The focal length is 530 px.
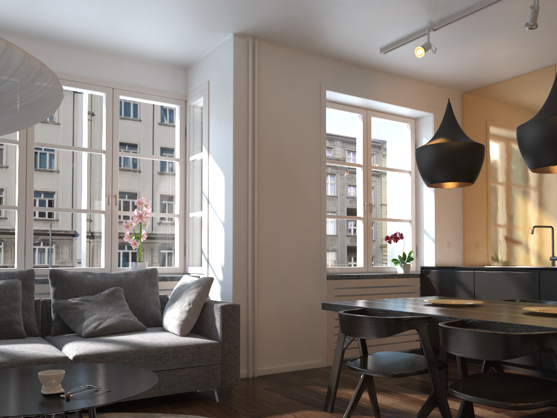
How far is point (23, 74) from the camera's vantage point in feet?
6.03

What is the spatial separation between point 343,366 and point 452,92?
126 inches

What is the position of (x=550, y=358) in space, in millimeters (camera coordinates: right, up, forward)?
(2178, -1197, 4203)

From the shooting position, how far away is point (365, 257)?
5.35 meters

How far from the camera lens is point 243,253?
4334 mm

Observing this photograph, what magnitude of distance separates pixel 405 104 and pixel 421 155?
236 cm

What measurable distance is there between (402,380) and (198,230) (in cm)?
2636

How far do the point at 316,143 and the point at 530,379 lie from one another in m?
2.93

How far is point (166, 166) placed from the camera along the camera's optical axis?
178 ft

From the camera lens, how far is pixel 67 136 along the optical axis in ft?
180

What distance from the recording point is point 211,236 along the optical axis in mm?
4625

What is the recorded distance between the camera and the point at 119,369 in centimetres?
230

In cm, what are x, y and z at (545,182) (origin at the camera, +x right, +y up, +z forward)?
(254, 25, 508)

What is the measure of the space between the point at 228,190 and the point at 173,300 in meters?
1.04

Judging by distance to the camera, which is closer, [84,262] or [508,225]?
[508,225]

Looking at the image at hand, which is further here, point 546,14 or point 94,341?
point 546,14

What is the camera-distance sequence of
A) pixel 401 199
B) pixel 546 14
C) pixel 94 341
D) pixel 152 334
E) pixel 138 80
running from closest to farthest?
pixel 94 341, pixel 152 334, pixel 546 14, pixel 138 80, pixel 401 199

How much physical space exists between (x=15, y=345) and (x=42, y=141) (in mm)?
56203

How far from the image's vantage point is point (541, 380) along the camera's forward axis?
7.68ft

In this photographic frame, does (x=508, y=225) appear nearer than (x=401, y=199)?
Yes

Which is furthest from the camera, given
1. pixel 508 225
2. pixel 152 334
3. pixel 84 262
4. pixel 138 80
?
pixel 84 262

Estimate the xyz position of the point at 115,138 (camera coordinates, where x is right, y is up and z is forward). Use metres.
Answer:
(-1.44, 0.62, 4.81)

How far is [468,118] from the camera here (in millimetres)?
5886
